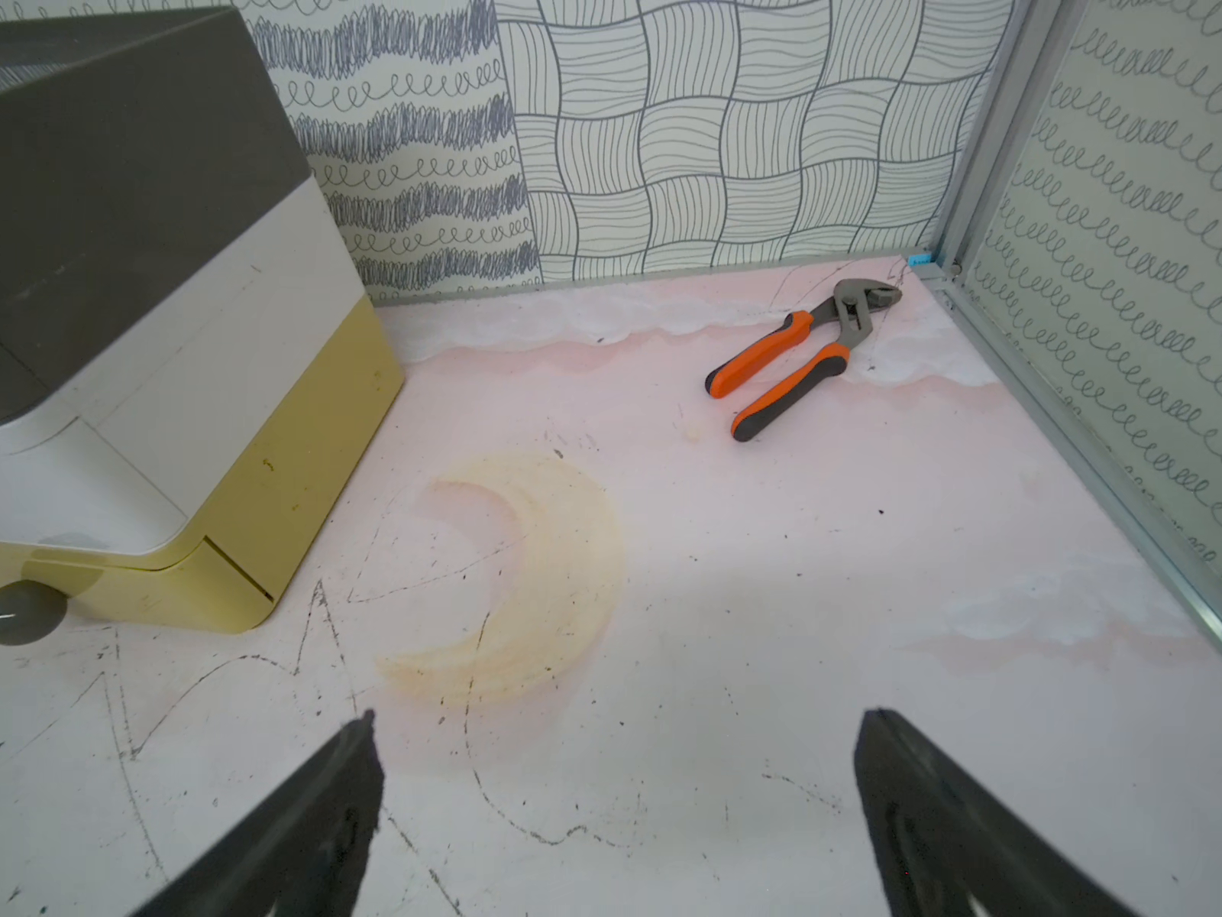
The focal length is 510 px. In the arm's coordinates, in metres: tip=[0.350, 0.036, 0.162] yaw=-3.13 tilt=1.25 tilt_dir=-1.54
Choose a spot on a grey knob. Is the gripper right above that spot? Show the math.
Grey knob: pixel (24, 609)
Going straight down, the gripper lands at: (641, 877)
Offset right in the picture ≈ -0.286 m
Offset up in the picture ≈ 0.086 m
Picture right, in the arm's axes = (cos(yaw), sin(yaw)) = (cos(-3.13), sin(-3.13)) = (-1.000, -0.012)
Picture up, in the arm's axes = (-sin(yaw), cos(yaw)) = (0.012, -1.000)
Move = offset right × picture right + offset up × picture up = -0.286 × (-1.000, -0.012) + 0.086 × (0.012, -1.000) = (0.287, -0.083) m
Goal = tip + move = (0.350, 0.036) + (0.287, -0.083) = (0.637, -0.047) m
Distance to move = √(0.287² + (-0.083)²) = 0.299 m
Lined up (within 0.02 m)? 0.299 ≥ 0.02, so no
